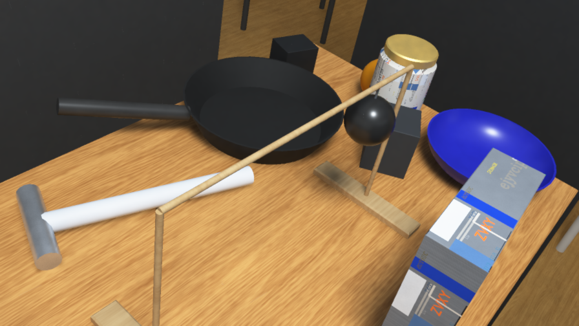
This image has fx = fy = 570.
[request] Find which of the ball at pixel (369, 120) and the bowl at pixel (477, 139) lies farther from the camera.
A: the bowl
B: the ball
[reply] A
[request] Find which of the box at pixel (396, 145) and the surface at (157, 202) lies farther from the camera.
A: the surface at (157, 202)
B: the box at pixel (396, 145)
[reply] B
[request] Find which of the surface at (566, 241) and the pan at pixel (240, 107) lies farther from the camera.
A: the surface at (566, 241)
B: the pan at pixel (240, 107)
[reply] A
[request] Find which of the surface at (202, 178) and the surface at (391, 102) lies farther from the camera.
A: the surface at (202, 178)
B: the surface at (391, 102)
[reply] B
